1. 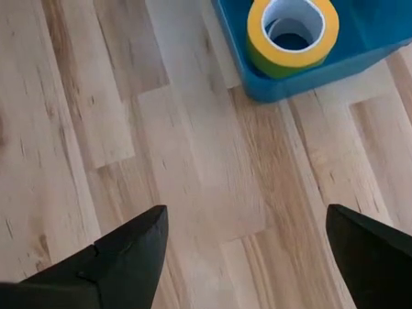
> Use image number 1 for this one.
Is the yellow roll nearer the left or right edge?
right
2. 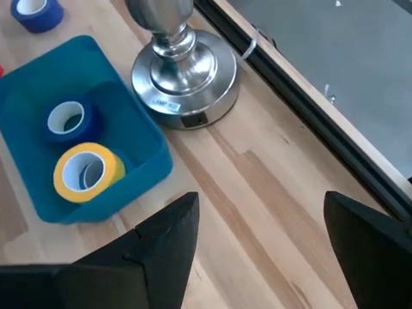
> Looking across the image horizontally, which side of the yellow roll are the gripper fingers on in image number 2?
right
